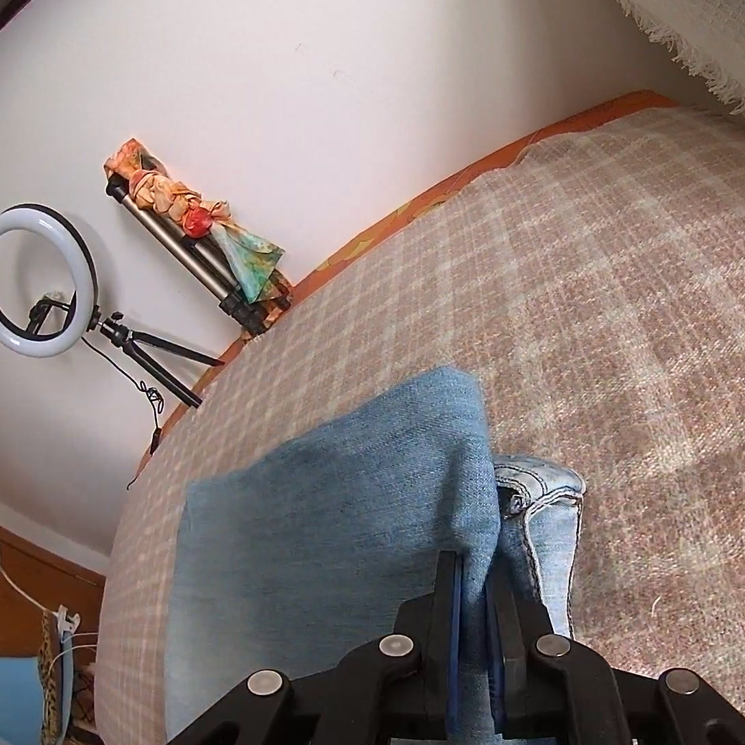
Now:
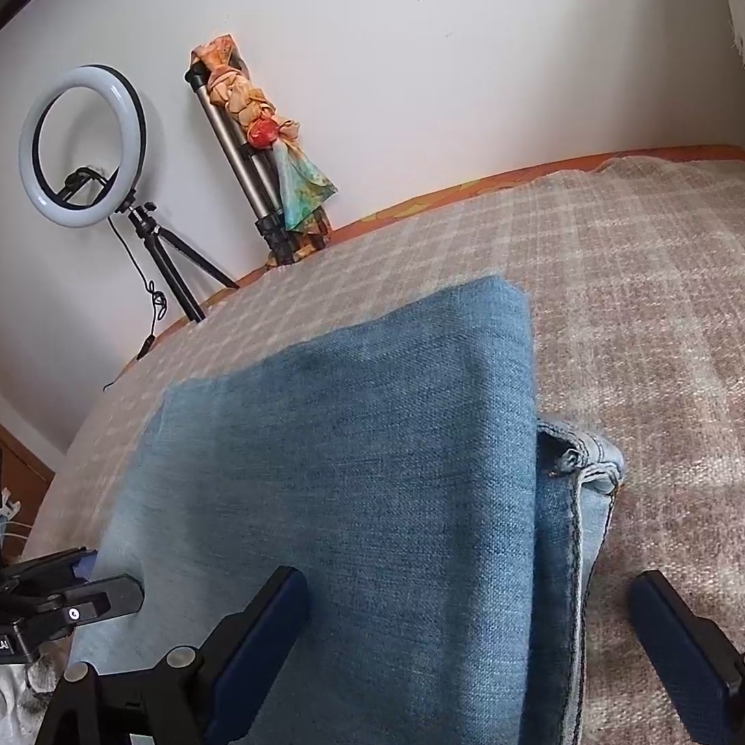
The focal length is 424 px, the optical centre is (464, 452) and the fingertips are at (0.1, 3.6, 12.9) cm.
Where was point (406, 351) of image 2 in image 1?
[384, 443]
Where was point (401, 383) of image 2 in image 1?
[388, 470]
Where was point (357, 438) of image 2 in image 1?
[363, 517]
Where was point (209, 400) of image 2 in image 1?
[228, 497]
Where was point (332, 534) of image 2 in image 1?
[364, 596]
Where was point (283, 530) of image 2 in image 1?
[322, 600]
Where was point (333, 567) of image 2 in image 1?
[371, 621]
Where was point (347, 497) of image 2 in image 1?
[369, 565]
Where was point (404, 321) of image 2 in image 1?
[375, 415]
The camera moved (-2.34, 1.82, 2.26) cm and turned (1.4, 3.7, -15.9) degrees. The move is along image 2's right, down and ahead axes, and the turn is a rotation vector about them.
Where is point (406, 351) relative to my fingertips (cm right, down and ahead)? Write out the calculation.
Match in image 1: (384, 443)
Lens distortion: small
Corrected for the turn = (384, 443) rotated by (-1.4, -3.7, 15.9) degrees = (360, 428)
Disparity in y = 428 - 351 = 77 px
Pixels from centre = 428 - 452 = -24 px
Depth = (focal length * move down - pixels from centre * move ahead) / disparity = (424 * 1.82 - (-24) * 2.26) / 77 = (771.68 - (-54.24)) / 77 = 825.92 / 77 = 10.7 cm
Right of the camera = (x - centre x) * depth / focal length = (406 - 464) * 10.7 / 424 = -1.5 cm
Down from the camera = (y - centre y) * depth / focal length = (351 - 452) * 10.7 / 424 = -2.5 cm
Offset = (right, down, depth) - fingertips = (-1.5, -2.5, 10.7) - (0.1, 3.6, 12.9) = (-1.6, -6.1, -2.2) cm
Would the fingertips close on that exact spot? no
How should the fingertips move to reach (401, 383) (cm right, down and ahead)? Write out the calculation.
Match in image 1: (388, 470)
Lens distortion: small
Corrected for the turn = (388, 470) rotated by (-1.4, -3.7, 15.9) degrees = (356, 455)
Disparity in y = 455 - 383 = 72 px
Pixels from centre = 455 - 452 = 3 px
Depth = (focal length * move down - pixels from centre * move ahead) / disparity = (424 * 1.82 - 3 * 2.26) / 72 = (771.68 - 6.78) / 72 = 764.9 / 72 = 10.6 cm
Right of the camera = (x - centre x) * depth / focal length = (401 - 464) * 10.6 / 424 = -1.6 cm
Down from the camera = (y - centre y) * depth / focal length = (383 - 452) * 10.6 / 424 = -1.7 cm
Offset = (right, down, depth) - fingertips = (-1.6, -1.7, 10.6) - (0.1, 3.6, 12.9) = (-1.7, -5.3, -2.3) cm
Would the fingertips close on that exact spot? no
